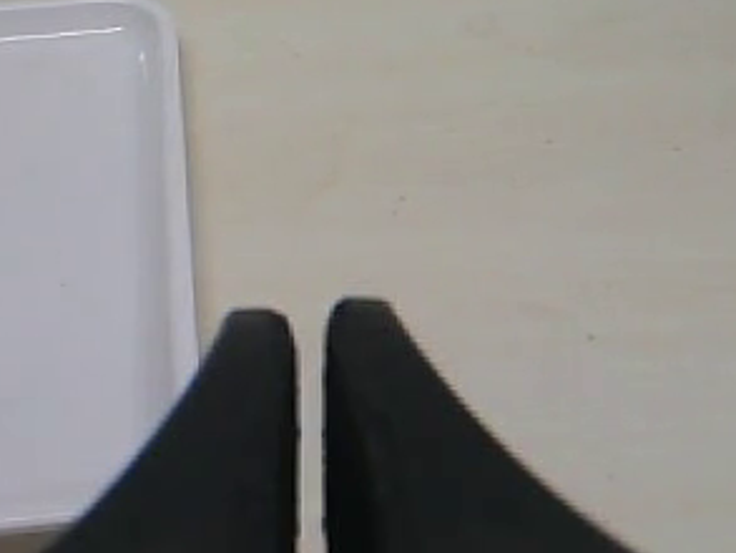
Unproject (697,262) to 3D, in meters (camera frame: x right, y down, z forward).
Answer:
(0.102, -0.005, 0.403)

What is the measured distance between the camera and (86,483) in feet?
1.116

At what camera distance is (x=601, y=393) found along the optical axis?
0.363m

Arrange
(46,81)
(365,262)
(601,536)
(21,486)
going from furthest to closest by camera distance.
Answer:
1. (46,81)
2. (365,262)
3. (21,486)
4. (601,536)

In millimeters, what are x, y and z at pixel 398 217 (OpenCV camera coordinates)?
(10, -20, 417)

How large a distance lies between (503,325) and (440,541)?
1.006ft

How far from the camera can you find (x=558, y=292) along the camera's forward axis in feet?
1.285

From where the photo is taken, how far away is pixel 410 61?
1.588 feet

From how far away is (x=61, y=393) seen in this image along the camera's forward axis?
0.362 meters

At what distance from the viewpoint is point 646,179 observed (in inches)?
17.02

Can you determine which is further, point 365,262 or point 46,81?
point 46,81

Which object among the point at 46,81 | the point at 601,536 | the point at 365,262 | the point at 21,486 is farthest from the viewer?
the point at 46,81

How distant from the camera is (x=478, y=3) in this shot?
518 mm

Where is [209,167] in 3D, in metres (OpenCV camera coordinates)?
(-0.056, -0.038, 0.435)

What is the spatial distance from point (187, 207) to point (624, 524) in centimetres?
16.5

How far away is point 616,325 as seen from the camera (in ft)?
1.255

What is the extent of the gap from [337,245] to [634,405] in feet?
0.343

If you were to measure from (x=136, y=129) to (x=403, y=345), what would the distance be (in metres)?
0.362

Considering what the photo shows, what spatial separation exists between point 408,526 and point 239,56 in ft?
1.391

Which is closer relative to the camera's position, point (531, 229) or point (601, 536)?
point (601, 536)

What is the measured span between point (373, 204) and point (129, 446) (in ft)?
0.399

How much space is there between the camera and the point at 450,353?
37.3cm

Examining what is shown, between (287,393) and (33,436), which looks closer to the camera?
(287,393)
